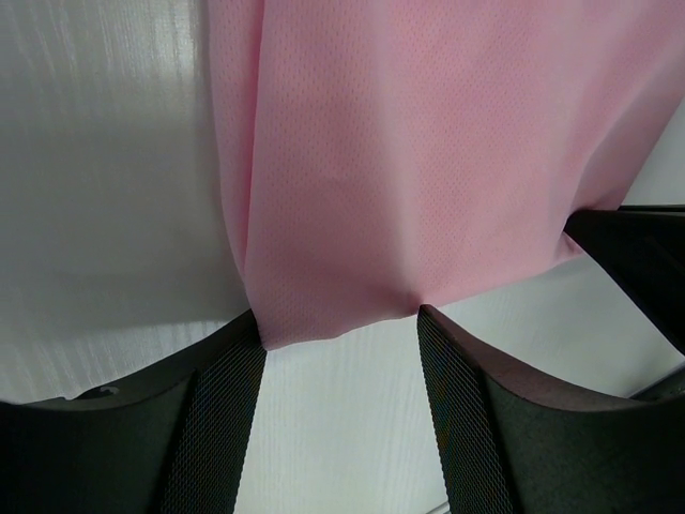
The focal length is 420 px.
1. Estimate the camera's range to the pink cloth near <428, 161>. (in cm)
14 centimeters
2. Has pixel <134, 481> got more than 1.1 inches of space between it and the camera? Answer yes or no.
yes
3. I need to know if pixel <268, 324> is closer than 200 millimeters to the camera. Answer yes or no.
yes
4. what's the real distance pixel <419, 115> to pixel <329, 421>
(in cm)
15 centimeters
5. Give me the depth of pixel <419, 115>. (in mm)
127 millimeters
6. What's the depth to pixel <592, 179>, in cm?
19 centimeters
